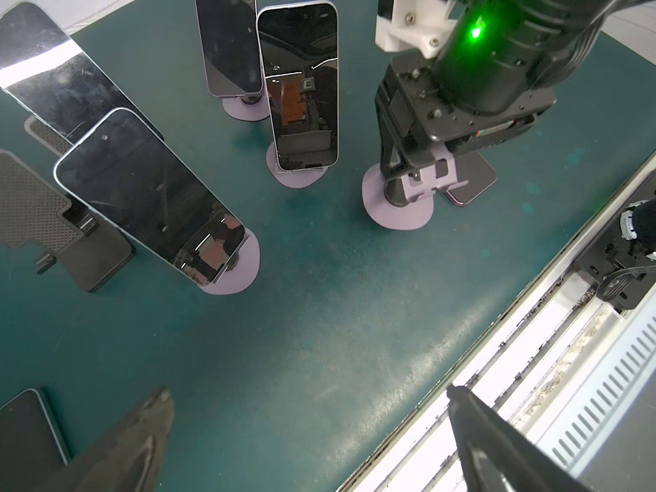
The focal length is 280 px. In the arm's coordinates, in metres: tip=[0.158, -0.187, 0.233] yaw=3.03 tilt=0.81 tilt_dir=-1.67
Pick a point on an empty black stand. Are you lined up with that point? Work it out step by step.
Empty black stand: pixel (4, 197)
Where the gripper would land if it went straight down: (308, 369)
Error right in the picture ≈ -0.281 m
Error up in the picture ≈ 0.146 m
Picture right, in the arm's axes = (cos(yaw), sin(yaw)) = (cos(3.03), sin(3.03)) = (-0.994, 0.111)
Picture up, in the arm's axes = (-sin(yaw), cos(yaw)) = (-0.111, -0.994)
Move = error right × picture right + error up × picture up = -0.281 × (-0.994, 0.111) + 0.146 × (-0.111, -0.994) = (0.263, -0.176) m
Target = tip + move = (0.158, -0.187) + (0.263, -0.176) = (0.421, -0.363) m
Length of the move = √(0.263² + (-0.176)²) = 0.316 m
Lined up (within 0.02 m)? 0.316 ≥ 0.02, so no
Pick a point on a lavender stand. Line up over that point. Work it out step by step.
Lavender stand: pixel (244, 272)
Where the gripper would land if it went straight down: (308, 369)
Error right in the picture ≈ -0.076 m
Error up in the picture ≈ 0.102 m
Picture right, in the arm's axes = (cos(yaw), sin(yaw)) = (cos(3.03), sin(3.03)) = (-0.994, 0.111)
Picture up, in the arm's axes = (-sin(yaw), cos(yaw)) = (-0.111, -0.994)
Move = error right × picture right + error up × picture up = -0.076 × (-0.994, 0.111) + 0.102 × (-0.111, -0.994) = (0.064, -0.110) m
Target = tip + move = (0.158, -0.187) + (0.064, -0.110) = (0.222, -0.297) m
Length of the move = √(0.064² + (-0.110)²) = 0.127 m
Lined up before the move (within 0.02 m)? 0.127 ≥ 0.02, so no
